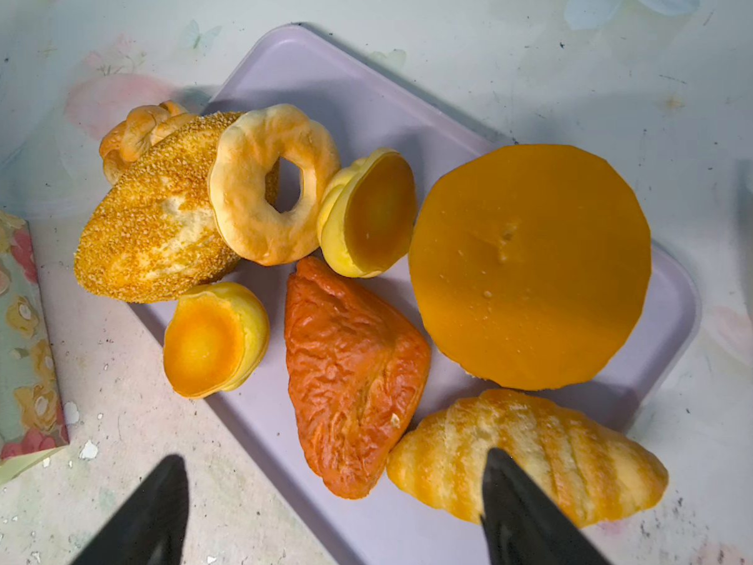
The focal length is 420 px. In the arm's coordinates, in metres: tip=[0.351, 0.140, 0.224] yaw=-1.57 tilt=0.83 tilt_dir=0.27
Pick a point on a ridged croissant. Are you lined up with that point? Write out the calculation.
Ridged croissant: at (594, 471)
Where the gripper would land if lowered straight down: (404, 417)
Gap right in the picture ≈ 0.096 m
Gap up in the picture ≈ -0.022 m
Picture right, in the arm's axes = (cos(yaw), sin(yaw)) = (cos(-1.57), sin(-1.57)) = (0.001, -1.000)
Picture up, in the arm's axes = (-sin(yaw), cos(yaw)) = (1.000, 0.001)
Move = gap right · picture right + gap up · picture up = 0.096 · (0.001, -1.000) + (-0.022) · (1.000, 0.001) = (-0.022, -0.096) m
Target = tip + move = (0.351, 0.140) + (-0.022, -0.096) = (0.329, 0.044) m
Distance to move = √((-0.022)² + (-0.096)²) = 0.098 m
Lined up (within 0.02 m)? 0.098 ≥ 0.02, so no
